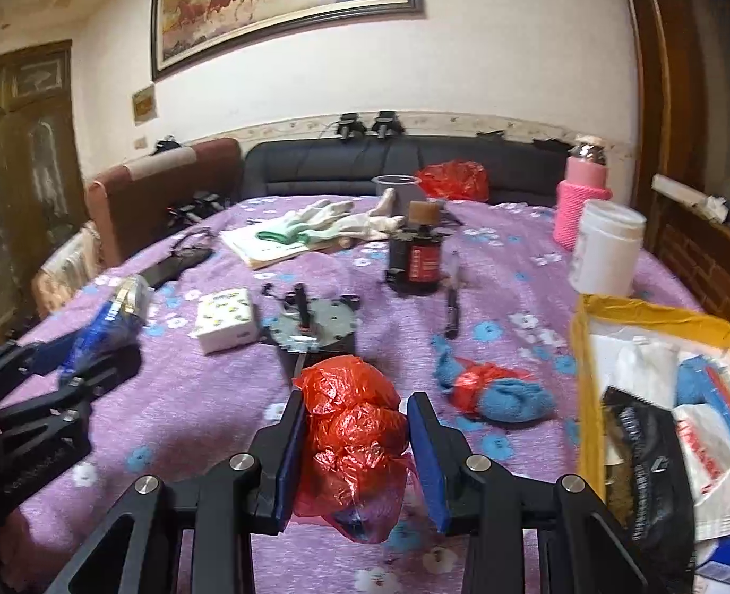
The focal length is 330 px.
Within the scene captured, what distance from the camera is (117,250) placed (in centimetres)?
111.7

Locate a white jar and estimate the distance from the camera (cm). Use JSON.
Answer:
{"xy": [608, 251], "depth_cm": 28.4}

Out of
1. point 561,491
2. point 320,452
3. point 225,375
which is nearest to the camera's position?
point 561,491

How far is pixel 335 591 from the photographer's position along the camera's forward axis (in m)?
0.11

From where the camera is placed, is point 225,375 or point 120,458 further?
point 225,375

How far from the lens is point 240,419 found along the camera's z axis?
0.669ft

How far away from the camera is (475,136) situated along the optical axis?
1429mm

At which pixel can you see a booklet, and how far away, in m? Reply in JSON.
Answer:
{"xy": [260, 248], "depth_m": 0.459}

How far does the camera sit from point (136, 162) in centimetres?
114.0

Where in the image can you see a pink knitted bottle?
[578, 200]

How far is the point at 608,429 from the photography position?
0.14m

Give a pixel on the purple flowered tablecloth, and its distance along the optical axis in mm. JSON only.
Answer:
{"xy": [191, 405], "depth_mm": 213}

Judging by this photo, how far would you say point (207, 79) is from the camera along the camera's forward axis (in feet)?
5.25

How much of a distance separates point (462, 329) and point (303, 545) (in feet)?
0.71

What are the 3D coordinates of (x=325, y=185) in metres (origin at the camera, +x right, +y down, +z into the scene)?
(-0.189, -0.541, 1.504)

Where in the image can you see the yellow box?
[589, 331]

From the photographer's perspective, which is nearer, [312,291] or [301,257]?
[312,291]

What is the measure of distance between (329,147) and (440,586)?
165.7 centimetres

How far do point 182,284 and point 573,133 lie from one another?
1809mm

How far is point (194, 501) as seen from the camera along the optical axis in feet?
0.20

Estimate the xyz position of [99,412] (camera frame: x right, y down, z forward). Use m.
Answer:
(-0.225, 0.094, 0.196)

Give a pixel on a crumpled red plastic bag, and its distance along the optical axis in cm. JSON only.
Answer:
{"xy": [355, 426], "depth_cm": 9.6}

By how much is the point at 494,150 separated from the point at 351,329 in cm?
145.3
